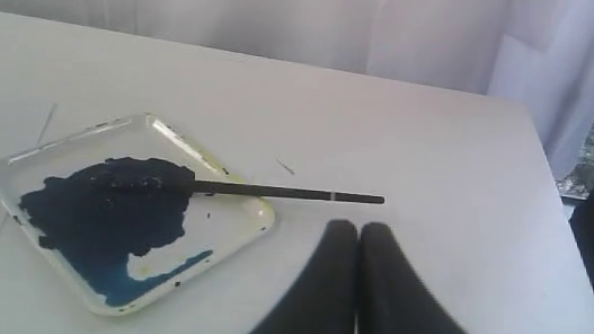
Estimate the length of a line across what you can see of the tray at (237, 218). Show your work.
Physical size: about 20.3 cm
Opposite edges: (41, 252), (204, 153)
Size in the image = sqrt((204 - 41)^2 + (252 - 153)^2) = 191 px
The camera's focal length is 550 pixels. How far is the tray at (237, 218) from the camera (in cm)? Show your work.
Depth = focal length * physical size / size in the image = 550 * 20.3 / 191 = 58.5 cm
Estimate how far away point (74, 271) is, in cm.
51.1
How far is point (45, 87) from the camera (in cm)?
75.1
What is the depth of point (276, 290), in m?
0.08
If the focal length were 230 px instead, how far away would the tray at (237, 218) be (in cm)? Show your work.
Depth = focal length * physical size / size in the image = 230 * 20.3 / 191 = 24.4 cm
